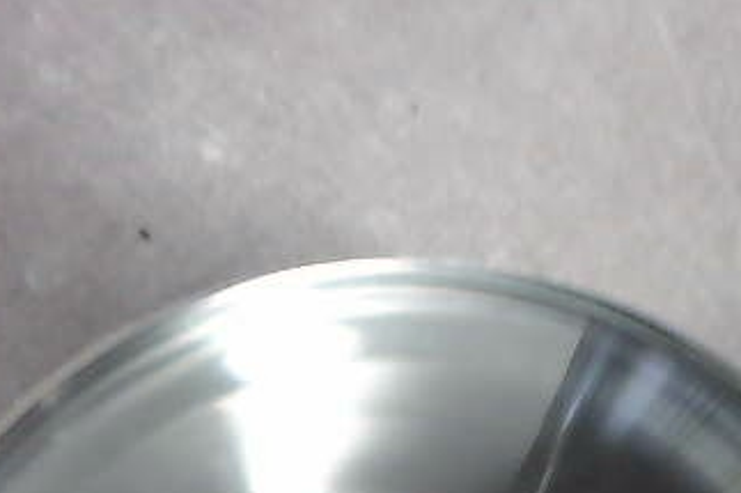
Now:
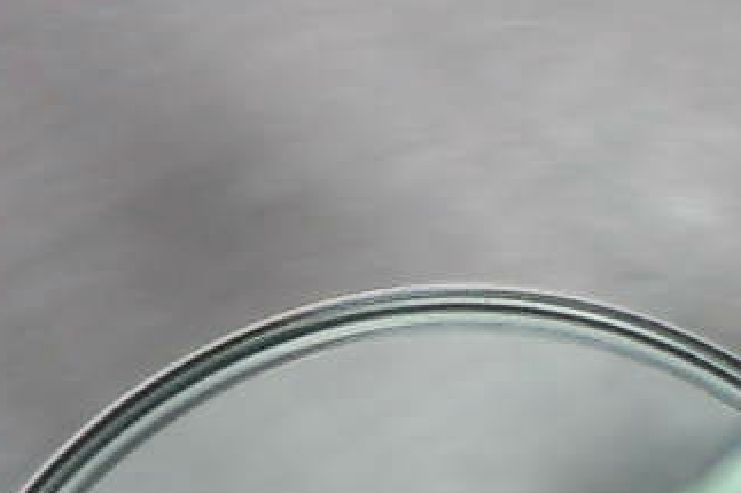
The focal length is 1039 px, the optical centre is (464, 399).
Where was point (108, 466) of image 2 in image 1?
moved
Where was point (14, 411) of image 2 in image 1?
out of view
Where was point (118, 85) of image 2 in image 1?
out of view
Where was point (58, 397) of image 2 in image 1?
out of view
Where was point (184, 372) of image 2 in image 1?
moved
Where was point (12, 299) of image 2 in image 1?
out of view
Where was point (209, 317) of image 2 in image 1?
out of view
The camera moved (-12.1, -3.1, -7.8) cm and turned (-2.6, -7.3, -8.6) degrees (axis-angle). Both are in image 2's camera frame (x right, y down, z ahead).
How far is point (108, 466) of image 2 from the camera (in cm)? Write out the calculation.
Same point in image 1: it moved, so can't triangulate
Estimated depth: about 15.6 cm
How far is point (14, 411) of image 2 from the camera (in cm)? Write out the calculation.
Same point in image 1: out of view, so can't triangulate
Estimated depth: about 39.6 cm
